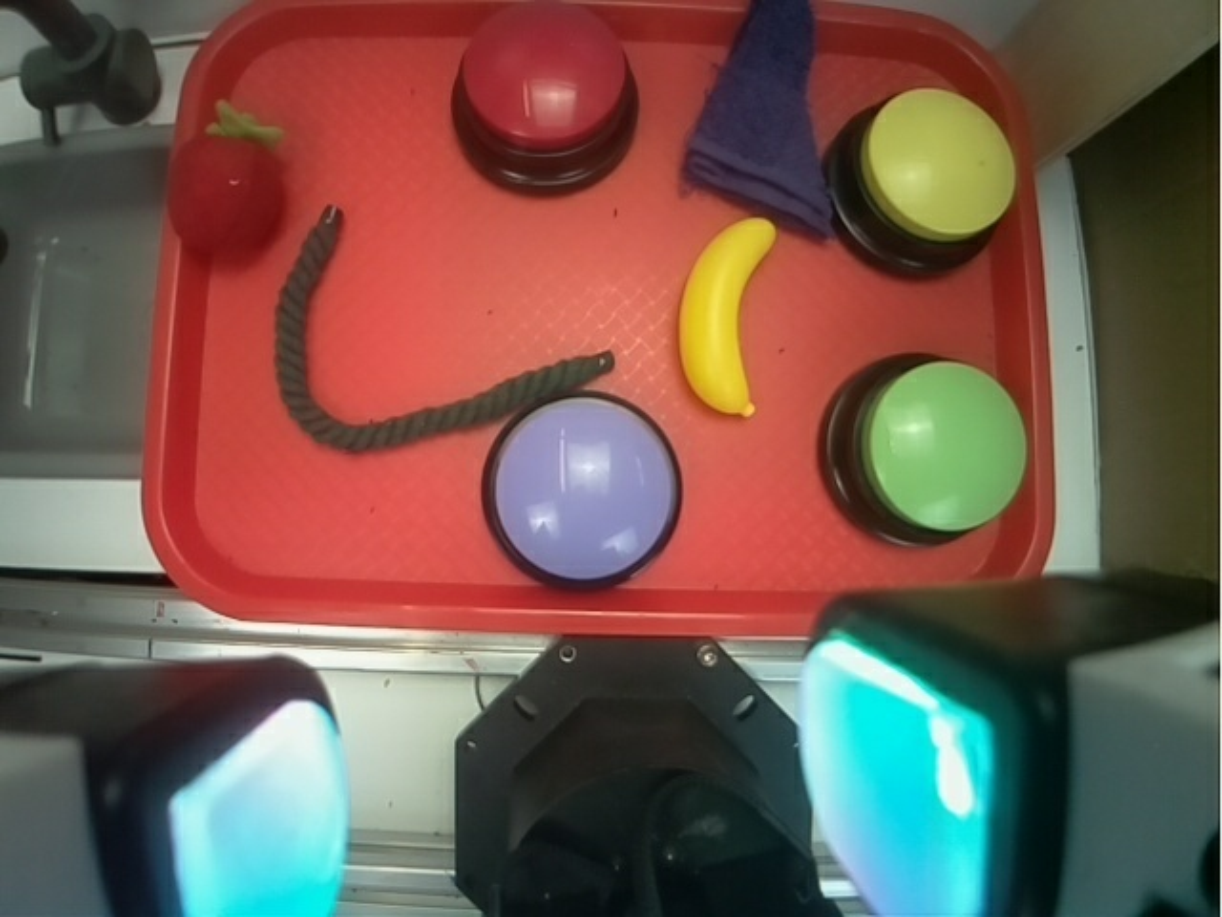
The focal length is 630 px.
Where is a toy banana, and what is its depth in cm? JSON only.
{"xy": [728, 312], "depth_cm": 26.8}
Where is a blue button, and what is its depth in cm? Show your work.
Position in the image: (583, 484)
Edge pixels: (484, 490), (678, 490)
Size in the image = 678 - 484 = 194 px
True size ~ 8.0 cm
Distance = focal length * true size / size in the image = 630 * 8.0 / 194 = 26.0 cm
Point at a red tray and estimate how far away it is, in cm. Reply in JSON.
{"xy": [421, 572], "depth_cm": 28.2}
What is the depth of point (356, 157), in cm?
29.0
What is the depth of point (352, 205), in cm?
28.9
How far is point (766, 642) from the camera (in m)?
0.28
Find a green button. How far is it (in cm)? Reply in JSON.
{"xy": [942, 444], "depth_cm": 25.3}
